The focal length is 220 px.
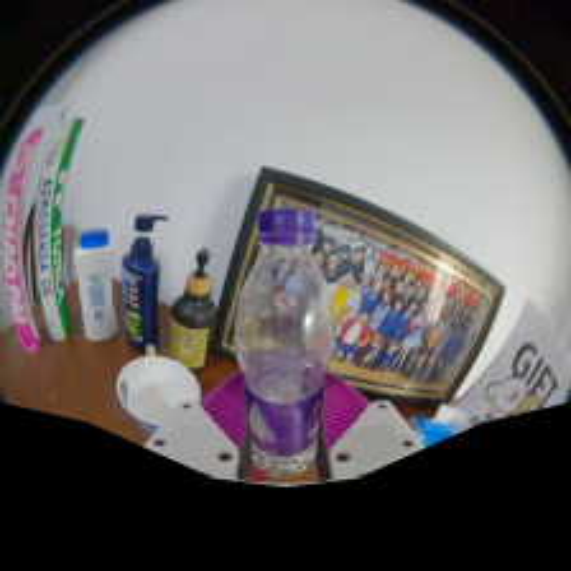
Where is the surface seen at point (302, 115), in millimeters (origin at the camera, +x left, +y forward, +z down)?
(-28, 328, -316)

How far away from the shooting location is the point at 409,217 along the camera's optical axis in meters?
0.371

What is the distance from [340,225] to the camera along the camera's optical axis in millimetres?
347

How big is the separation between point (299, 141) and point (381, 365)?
0.454 metres

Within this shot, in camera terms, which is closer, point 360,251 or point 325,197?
point 325,197

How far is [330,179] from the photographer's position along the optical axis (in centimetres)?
36.6

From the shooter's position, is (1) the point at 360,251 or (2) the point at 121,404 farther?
(1) the point at 360,251

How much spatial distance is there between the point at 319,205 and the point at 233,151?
203mm

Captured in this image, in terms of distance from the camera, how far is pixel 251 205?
1.080 ft

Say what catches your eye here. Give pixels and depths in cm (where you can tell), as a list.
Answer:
- dark blue pump bottle (141, 281): 27.0 cm
- white bottle (98, 286): 26.2 cm
- wall (307, 103): 31.7 cm
- clear bottle (284, 358)
- worktop (103, 388)
- amber bottle (192, 317): 29.2 cm

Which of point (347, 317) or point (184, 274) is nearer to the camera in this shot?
point (347, 317)

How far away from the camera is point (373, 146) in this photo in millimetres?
335

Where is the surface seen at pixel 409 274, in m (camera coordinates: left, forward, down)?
(-0.219, 0.356, -0.018)

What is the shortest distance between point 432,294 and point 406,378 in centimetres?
18.8

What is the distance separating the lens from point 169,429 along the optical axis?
69 millimetres

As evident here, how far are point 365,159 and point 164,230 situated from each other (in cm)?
43.5

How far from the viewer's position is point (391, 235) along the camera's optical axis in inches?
13.39

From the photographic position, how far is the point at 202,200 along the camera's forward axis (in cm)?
39.8
